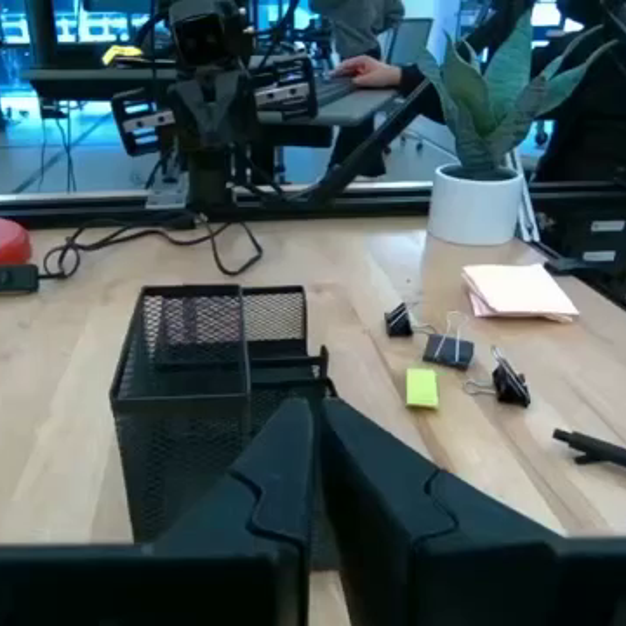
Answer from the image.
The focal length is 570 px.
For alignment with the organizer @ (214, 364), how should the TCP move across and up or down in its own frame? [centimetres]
3.4cm to the left, 7.2cm down.
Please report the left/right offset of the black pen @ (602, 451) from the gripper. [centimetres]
18.6cm to the right.
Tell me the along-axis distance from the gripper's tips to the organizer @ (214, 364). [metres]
About 0.184m.
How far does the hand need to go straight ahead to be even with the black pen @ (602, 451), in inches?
About 7.0in.
